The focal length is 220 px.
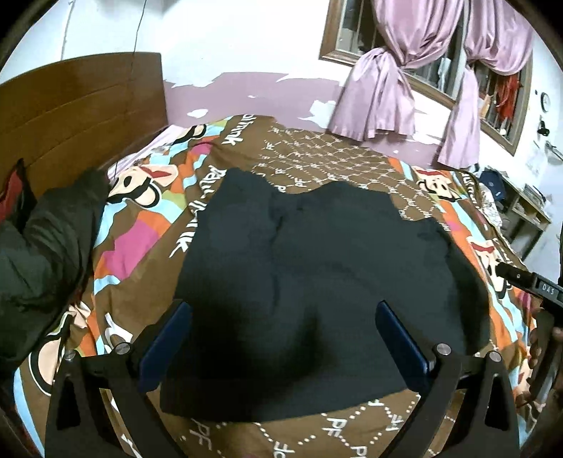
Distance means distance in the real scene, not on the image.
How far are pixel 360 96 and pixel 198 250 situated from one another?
1.071m

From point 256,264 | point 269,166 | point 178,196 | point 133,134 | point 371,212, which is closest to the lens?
point 256,264

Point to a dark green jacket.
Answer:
(40, 262)

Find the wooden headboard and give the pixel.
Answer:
(76, 116)

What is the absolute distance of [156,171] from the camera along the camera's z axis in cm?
57.9

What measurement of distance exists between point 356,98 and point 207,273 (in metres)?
1.086

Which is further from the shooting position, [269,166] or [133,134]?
[133,134]

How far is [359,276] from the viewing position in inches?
8.99

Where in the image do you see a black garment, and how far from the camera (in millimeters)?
(316, 277), 222 millimeters

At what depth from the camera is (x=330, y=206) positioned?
0.923ft

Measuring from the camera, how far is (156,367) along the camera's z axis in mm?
63

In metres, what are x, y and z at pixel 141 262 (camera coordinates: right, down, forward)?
(-0.257, 0.059, 0.337)

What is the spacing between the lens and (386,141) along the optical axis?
3.493 feet

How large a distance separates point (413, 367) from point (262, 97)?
3.881ft

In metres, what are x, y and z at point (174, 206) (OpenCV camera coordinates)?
(-0.259, -0.055, 0.481)

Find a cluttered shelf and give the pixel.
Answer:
(523,209)

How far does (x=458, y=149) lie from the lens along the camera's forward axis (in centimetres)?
92.6

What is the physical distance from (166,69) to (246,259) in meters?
1.225

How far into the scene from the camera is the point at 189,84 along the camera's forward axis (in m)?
0.901

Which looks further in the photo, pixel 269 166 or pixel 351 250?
pixel 269 166

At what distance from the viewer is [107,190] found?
1.499 feet
